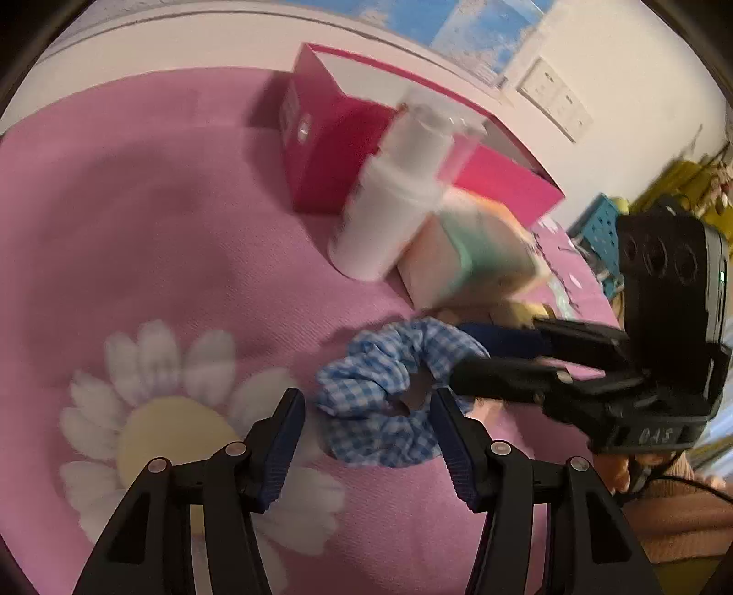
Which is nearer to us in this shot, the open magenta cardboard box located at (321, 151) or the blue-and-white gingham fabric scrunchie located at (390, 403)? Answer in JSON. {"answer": "blue-and-white gingham fabric scrunchie"}
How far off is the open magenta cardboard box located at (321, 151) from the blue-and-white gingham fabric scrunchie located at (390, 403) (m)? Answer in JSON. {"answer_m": 0.15}
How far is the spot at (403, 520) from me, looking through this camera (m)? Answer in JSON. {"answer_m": 0.11}
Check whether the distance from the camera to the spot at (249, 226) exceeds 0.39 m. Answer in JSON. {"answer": false}
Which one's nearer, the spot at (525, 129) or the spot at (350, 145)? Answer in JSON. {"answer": "spot at (350, 145)"}
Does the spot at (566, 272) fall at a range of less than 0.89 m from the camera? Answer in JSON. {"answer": true}
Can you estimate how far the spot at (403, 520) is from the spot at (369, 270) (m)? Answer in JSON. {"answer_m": 0.14}
